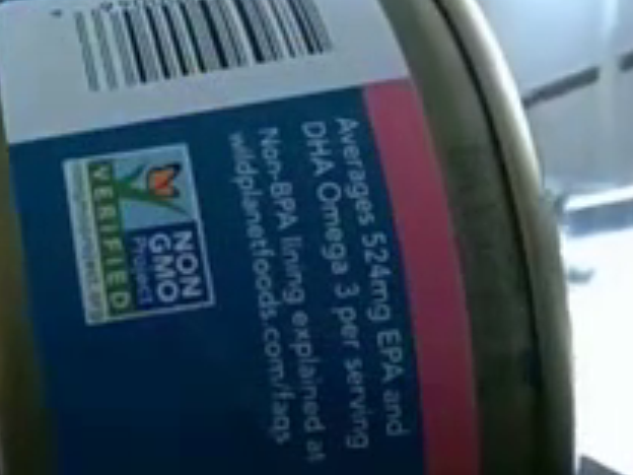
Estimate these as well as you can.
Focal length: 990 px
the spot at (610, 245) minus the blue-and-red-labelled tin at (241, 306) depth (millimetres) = 2809
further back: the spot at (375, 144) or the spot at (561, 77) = spot at (561, 77)
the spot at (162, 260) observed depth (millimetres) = 78
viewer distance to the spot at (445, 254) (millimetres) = 82
